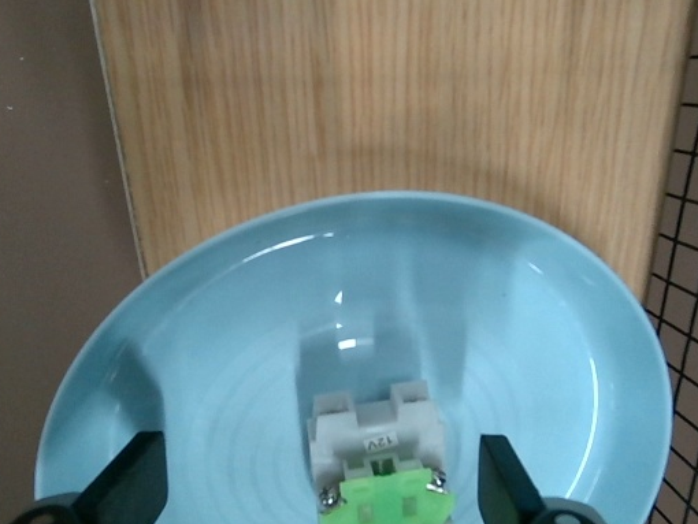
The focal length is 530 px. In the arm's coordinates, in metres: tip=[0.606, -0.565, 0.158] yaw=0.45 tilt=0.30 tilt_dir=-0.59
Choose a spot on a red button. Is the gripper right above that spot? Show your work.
Red button: at (375, 498)
Spot straight below the gripper: (322, 463)
Offset right in the picture ≈ 0.012 m
Offset up in the picture ≈ 0.009 m, ignoring height (the point only appears below the landing spot because of the viewpoint)
Picture right, in the arm's axes = (cos(yaw), sin(yaw)) = (cos(0.45), sin(0.45)) = (0.900, 0.435)
Picture up, in the arm's axes = (-sin(yaw), cos(yaw)) = (-0.435, 0.900)
Move = offset right · picture right + offset up · picture up = 0.012 · (0.900, 0.435) + 0.009 · (-0.435, 0.900) = (0.007, 0.013) m
New position = tip + move = (0.606, -0.565) + (0.007, 0.013) = (0.613, -0.552) m
Length of the move = √(0.007² + 0.013²) = 0.015 m
Lined up (within 0.02 m)? 0.015 < 0.02, so yes
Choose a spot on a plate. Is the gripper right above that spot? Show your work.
Plate: at (188, 355)
Spot straight below the gripper: (322, 463)
Offset right in the picture ≈ -0.034 m
Offset up in the picture ≈ 0.045 m
Picture right, in the arm's axes = (cos(yaw), sin(yaw)) = (cos(0.45), sin(0.45)) = (0.900, 0.435)
Picture up, in the arm's axes = (-sin(yaw), cos(yaw)) = (-0.435, 0.900)
Move = offset right · picture right + offset up · picture up = -0.034 · (0.900, 0.435) + 0.045 · (-0.435, 0.900) = (-0.050, 0.026) m
New position = tip + move = (0.606, -0.565) + (-0.050, 0.026) = (0.556, -0.539) m
Length of the move = √((-0.050)² + 0.026²) = 0.056 m
Lined up (within 0.02 m)? 0.056 ≥ 0.02, so no
